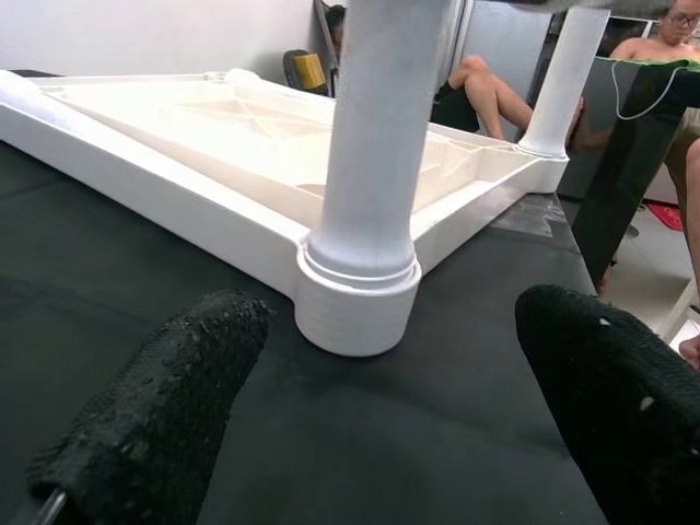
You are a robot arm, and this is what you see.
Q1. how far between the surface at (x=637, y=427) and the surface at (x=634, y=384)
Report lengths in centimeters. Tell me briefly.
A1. Measured point to point, the surface at (x=637, y=427) and the surface at (x=634, y=384) are 0.6 cm apart.

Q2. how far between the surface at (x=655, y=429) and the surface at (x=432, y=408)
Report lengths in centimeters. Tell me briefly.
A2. Measured point to point, the surface at (x=655, y=429) and the surface at (x=432, y=408) are 16.3 cm apart.

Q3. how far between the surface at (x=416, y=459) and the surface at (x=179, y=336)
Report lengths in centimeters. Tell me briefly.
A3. Measured point to point, the surface at (x=416, y=459) and the surface at (x=179, y=336) are 14.7 cm apart.

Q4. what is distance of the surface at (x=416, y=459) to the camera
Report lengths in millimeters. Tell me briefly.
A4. The estimated depth of the surface at (x=416, y=459) from the camera is 190 mm.

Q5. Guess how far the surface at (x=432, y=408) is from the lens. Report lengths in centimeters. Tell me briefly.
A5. Measured from the camera, the surface at (x=432, y=408) is 21.7 cm away.

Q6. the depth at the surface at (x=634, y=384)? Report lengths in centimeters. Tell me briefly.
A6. The depth of the surface at (x=634, y=384) is 6.5 cm.

